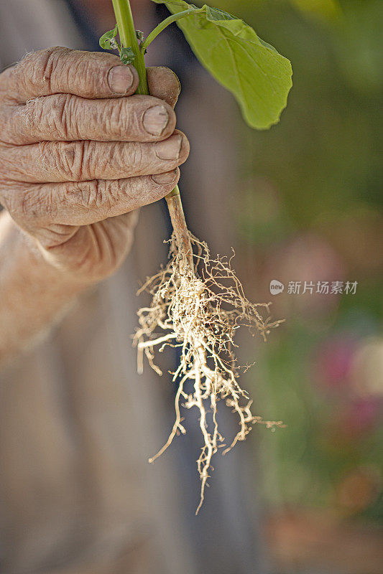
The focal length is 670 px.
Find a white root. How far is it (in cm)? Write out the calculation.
Location: (201, 341)
Opposite edges: (190, 234), (197, 511)
Size in the image = sqrt((197 - 190)^2 + (511 - 234)^2) = 277 px
Physical size ≈ 12.5 cm
Distance = focal length * physical size / size in the image = 670 * 12.5 / 277 = 30.2 cm
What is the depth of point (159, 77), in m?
0.242
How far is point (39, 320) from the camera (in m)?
0.407
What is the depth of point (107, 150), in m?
0.242
